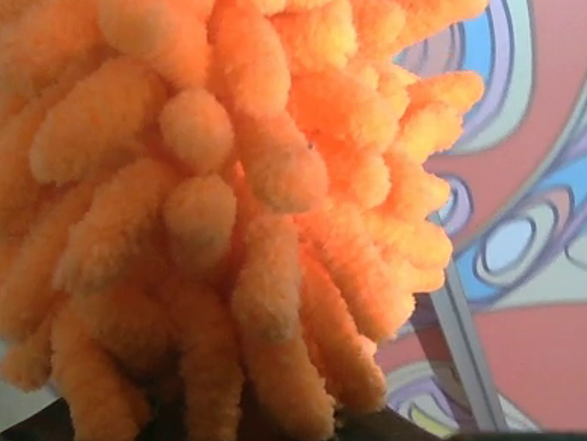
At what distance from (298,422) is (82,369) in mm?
30

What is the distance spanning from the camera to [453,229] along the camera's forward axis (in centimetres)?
58.1

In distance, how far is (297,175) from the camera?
7.7cm

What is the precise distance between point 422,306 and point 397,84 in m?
0.554

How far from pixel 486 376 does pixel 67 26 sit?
2.095 ft

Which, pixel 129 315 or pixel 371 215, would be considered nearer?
pixel 129 315

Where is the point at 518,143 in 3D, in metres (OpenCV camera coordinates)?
(0.190, -0.065, 0.536)

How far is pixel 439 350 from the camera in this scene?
26.24 inches

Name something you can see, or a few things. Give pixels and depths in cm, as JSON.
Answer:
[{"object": "duster", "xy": [208, 132], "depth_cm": 7.6}]

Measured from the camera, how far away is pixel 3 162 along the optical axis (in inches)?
3.12

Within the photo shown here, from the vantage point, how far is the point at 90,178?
0.258 feet

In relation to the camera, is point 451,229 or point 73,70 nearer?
point 73,70

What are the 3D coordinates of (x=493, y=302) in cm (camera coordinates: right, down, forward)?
(20.3, 8.4, 62.7)

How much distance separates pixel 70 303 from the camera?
0.262 feet

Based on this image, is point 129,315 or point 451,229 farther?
point 451,229

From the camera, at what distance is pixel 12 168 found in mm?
79

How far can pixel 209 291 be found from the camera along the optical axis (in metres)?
0.083

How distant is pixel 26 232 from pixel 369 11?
6.1 cm
